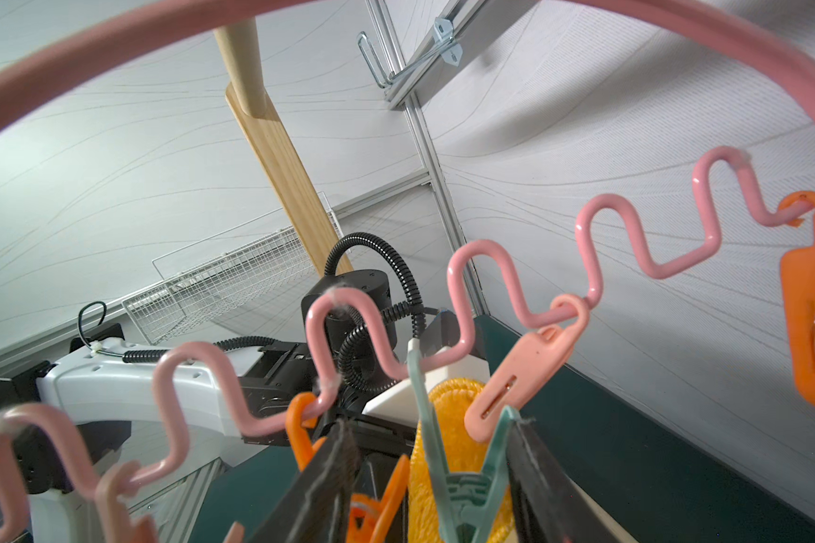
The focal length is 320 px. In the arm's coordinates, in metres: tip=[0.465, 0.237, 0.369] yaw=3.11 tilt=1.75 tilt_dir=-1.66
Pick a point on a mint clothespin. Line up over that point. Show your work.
Mint clothespin: at (462, 493)
Going straight down, the gripper lands: below the picture
Gap right in the picture ~ 0.004 m
Gap up in the picture ~ 0.001 m
Picture right, in the arm's axes = (cos(yaw), sin(yaw)) = (cos(3.11), sin(3.11)) = (-1.000, 0.032)
Picture up, in the arm's axes = (-sin(yaw), cos(yaw)) = (-0.032, -1.000)
Move = gap right * picture right + gap up * picture up = 0.004 * (-1.000, 0.032) + 0.001 * (-0.032, -1.000) = (-0.004, -0.001) m
Goal = tip + move = (0.465, 0.237) + (-0.004, -0.001) = (0.461, 0.236) m
Length of the move = sqrt((-0.004)**2 + (-0.001)**2) = 0.004 m
Lined up before the move (within 0.02 m)? 0.004 < 0.02, so yes
